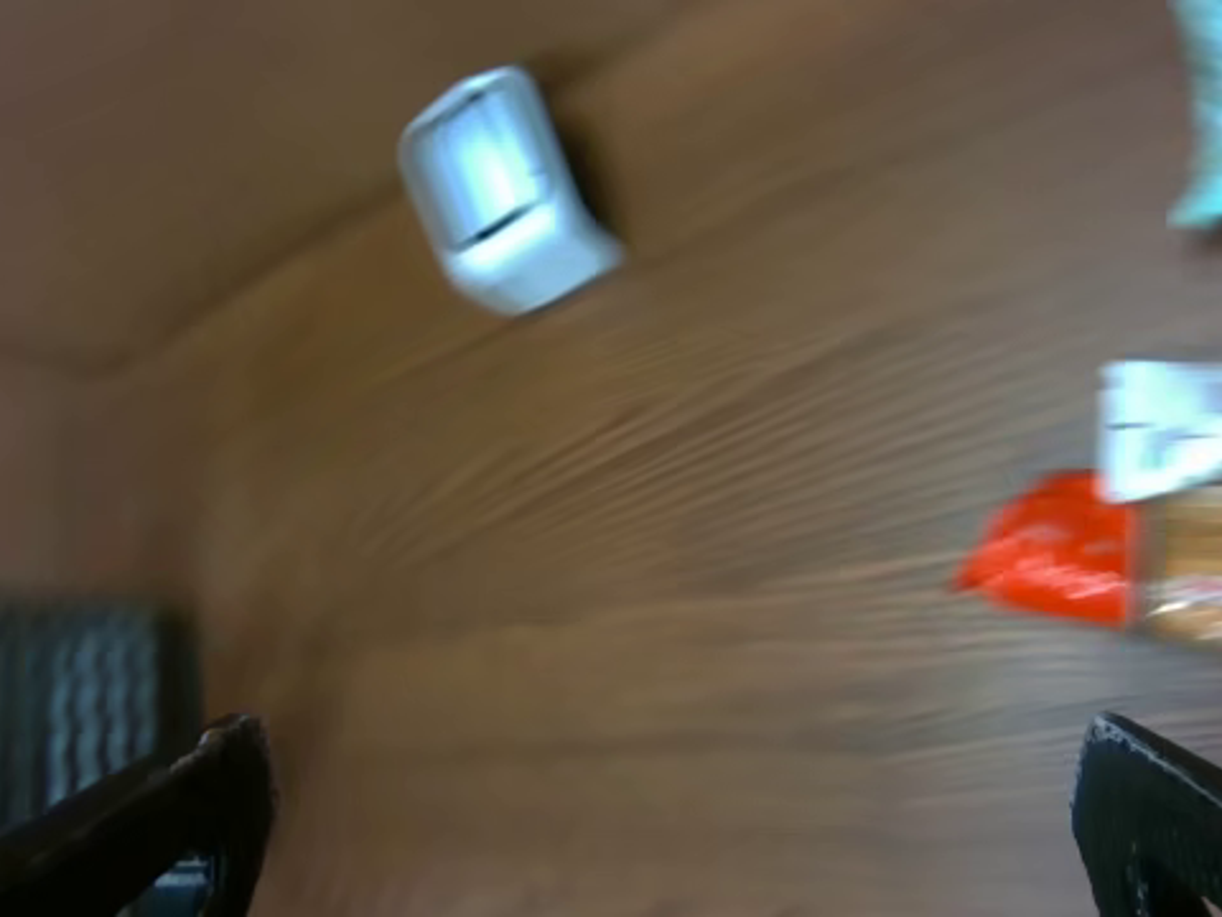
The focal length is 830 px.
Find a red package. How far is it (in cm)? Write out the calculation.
Position in the image: (1047, 564)
Edges: (1041, 609), (1069, 472)
Size in the image = √((1069 − 1041)² + (609 − 472)²) = 140 px
Physical size ≈ 5.7 cm
Distance from the camera = focal length × physical size / size in the image = 830 × 5.7 / 140 = 33.8 cm
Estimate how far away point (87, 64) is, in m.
0.537
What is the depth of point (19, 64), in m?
0.532
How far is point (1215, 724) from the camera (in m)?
0.324
